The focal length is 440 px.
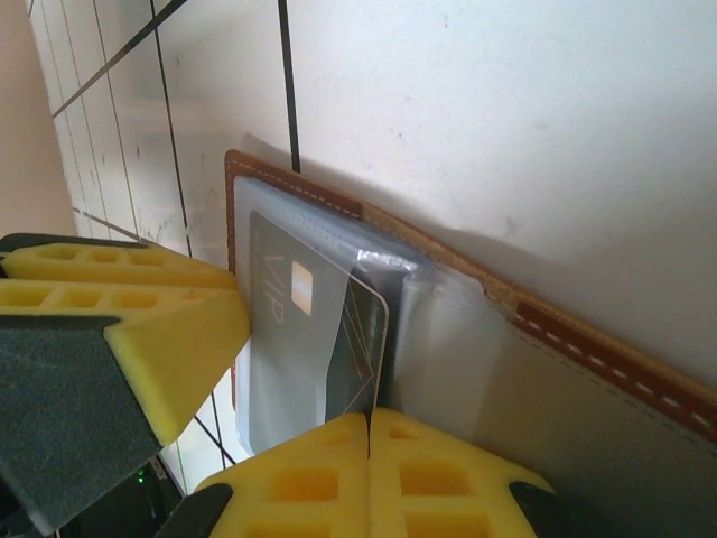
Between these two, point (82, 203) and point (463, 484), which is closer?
point (463, 484)

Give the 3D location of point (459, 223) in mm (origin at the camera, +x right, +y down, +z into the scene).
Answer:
(18, -9, 79)

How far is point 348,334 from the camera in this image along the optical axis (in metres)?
0.095

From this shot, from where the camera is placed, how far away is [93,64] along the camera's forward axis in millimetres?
277

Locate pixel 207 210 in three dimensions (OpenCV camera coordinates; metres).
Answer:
(-0.059, -0.025, 0.174)

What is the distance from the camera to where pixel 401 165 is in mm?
87

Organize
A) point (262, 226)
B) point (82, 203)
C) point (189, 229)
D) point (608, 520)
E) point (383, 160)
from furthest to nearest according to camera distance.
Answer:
point (82, 203), point (189, 229), point (262, 226), point (383, 160), point (608, 520)

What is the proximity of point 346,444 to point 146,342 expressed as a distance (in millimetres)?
53

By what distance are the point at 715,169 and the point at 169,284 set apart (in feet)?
0.411

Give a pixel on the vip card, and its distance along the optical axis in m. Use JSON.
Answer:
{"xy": [336, 346], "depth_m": 0.100}

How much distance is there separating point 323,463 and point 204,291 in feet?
0.221

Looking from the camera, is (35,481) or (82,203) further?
(82,203)

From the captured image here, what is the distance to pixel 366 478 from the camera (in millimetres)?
65

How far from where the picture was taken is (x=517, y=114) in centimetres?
6.6

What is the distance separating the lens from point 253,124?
130mm

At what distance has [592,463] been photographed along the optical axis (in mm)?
65

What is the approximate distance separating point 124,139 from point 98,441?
0.205m

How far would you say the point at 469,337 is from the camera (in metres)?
0.078
